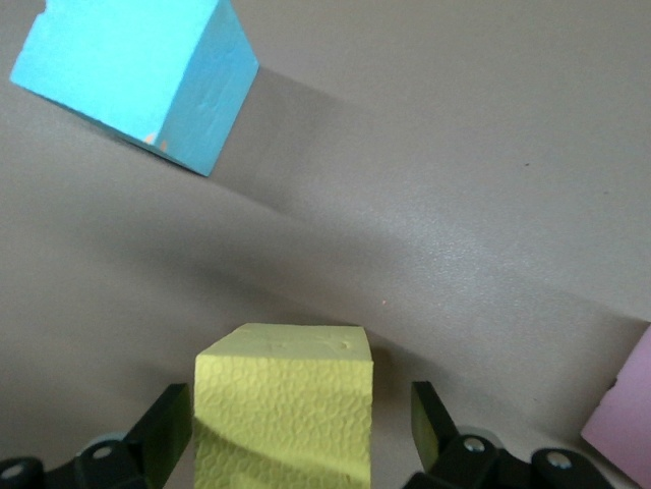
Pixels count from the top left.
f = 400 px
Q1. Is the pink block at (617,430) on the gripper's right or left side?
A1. right

